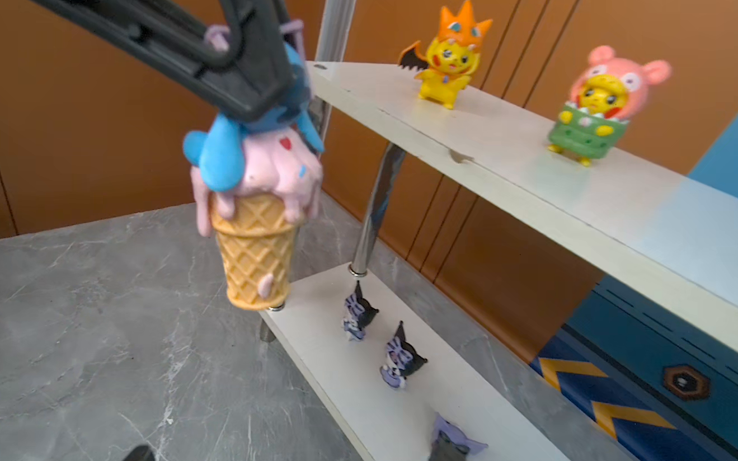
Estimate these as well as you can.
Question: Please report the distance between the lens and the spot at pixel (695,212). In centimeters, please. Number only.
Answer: 28.1

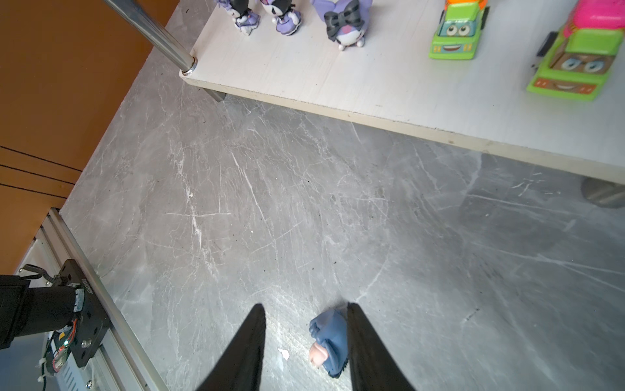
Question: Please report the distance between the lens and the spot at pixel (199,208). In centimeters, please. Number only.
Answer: 33.1

